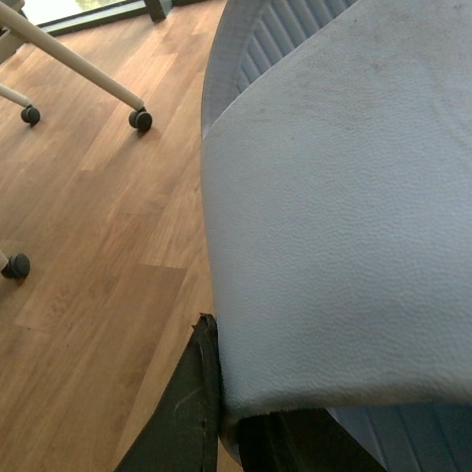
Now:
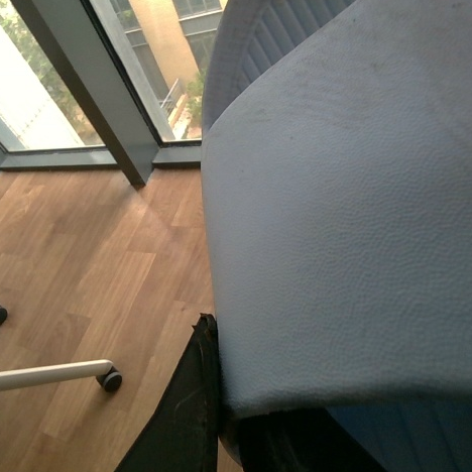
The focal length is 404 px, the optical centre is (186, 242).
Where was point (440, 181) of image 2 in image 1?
moved
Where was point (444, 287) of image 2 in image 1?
moved
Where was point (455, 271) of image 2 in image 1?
moved
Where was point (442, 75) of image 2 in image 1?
moved
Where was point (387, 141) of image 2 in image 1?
moved
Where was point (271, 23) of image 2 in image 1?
moved
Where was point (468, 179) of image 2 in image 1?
moved
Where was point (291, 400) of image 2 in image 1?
on the gripper
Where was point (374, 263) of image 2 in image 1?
moved
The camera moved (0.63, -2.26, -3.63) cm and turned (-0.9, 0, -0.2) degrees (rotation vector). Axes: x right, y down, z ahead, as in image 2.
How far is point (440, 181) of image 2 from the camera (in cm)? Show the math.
Same point in image 1: it moved, so can't triangulate
Estimated depth ≈ 6.2 cm
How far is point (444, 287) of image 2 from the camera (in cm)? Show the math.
Same point in image 1: it moved, so can't triangulate
Estimated depth ≈ 6.0 cm
